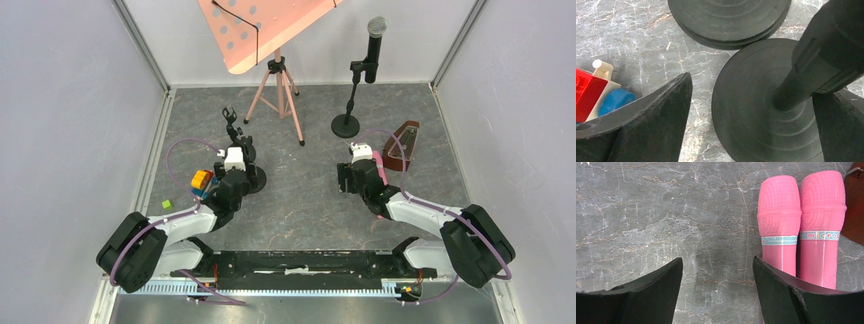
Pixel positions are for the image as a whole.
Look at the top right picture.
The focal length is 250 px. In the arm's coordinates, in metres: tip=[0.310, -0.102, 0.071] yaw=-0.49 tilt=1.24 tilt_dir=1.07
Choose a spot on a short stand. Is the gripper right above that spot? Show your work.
Short stand: at (766, 111)
Going straight down, the gripper lands at: (751, 92)
Error right in the picture ≈ 0.011 m
Error up in the picture ≈ -0.014 m
Picture right, in the arm's axes = (cos(yaw), sin(yaw)) = (cos(-0.49), sin(-0.49)) = (0.882, -0.471)
Picture up, in the arm's axes = (-sin(yaw), cos(yaw)) = (0.471, 0.882)
Move = error right * picture right + error up * picture up = 0.011 * (0.882, -0.471) + (-0.014) * (0.471, 0.882) = (0.003, -0.018) m
Target = tip + move = (0.310, -0.102) + (0.003, -0.018) = (0.313, -0.120) m
Length of the move = sqrt(0.003^2 + (-0.018)^2) = 0.018 m
Lined up (within 0.02 m)? 0.018 < 0.02, so yes
